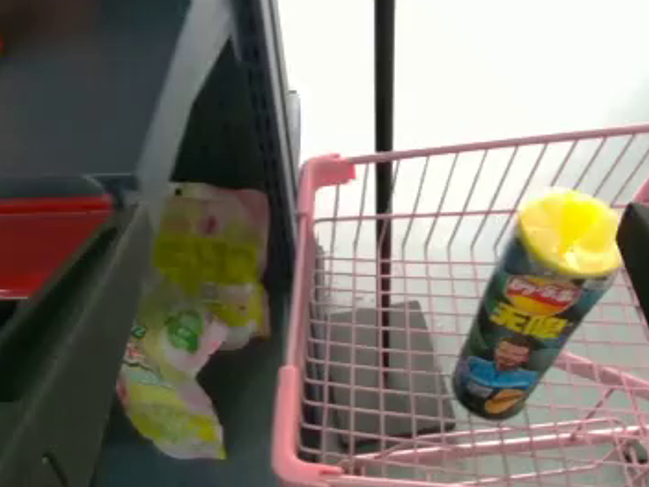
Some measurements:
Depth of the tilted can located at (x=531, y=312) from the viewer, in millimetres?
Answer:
407 millimetres
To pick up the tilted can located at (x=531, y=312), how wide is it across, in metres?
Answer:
0.067 metres
